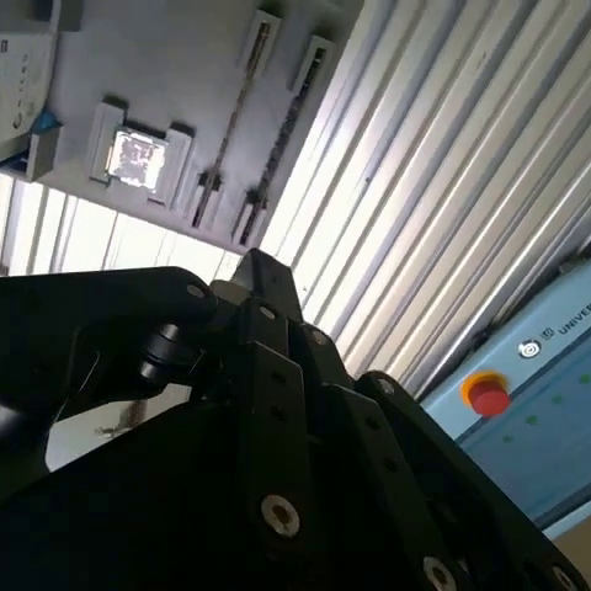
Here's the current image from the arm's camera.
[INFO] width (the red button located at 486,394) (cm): 2.8
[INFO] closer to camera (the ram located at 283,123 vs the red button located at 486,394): ram
